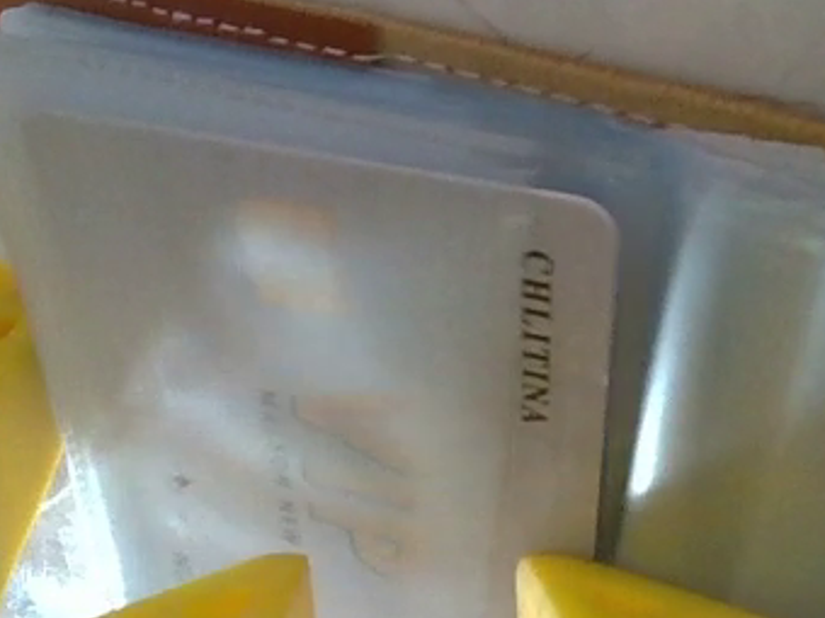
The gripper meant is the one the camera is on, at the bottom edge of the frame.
TCP to the whitish credit card at [370, 362], side/vertical/depth components? Answer in a sentence. I can touch the whitish credit card at [370, 362] with my fingertips by moving 0.5 cm left, 2.4 cm up and 0.6 cm forward.
